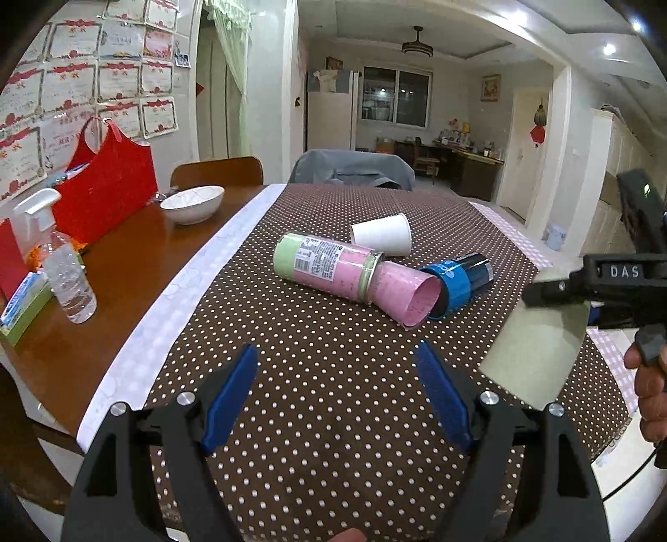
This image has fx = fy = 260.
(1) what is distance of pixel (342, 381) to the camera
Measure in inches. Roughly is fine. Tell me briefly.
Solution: Relative to the camera, pixel (342, 381) sits at a depth of 9in.
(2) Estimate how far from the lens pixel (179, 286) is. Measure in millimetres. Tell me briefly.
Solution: The depth of pixel (179, 286) is 330mm.
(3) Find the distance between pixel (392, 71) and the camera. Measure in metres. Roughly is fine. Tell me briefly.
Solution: From the lens, pixel (392, 71) is about 3.55m away.
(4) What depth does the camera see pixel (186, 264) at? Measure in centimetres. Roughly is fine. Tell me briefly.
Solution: From the lens, pixel (186, 264) is about 38cm away.
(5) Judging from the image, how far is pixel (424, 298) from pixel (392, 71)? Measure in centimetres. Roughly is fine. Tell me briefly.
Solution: The direct distance between pixel (424, 298) and pixel (392, 71) works out to 519cm.
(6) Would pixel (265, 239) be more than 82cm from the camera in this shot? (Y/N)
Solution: N
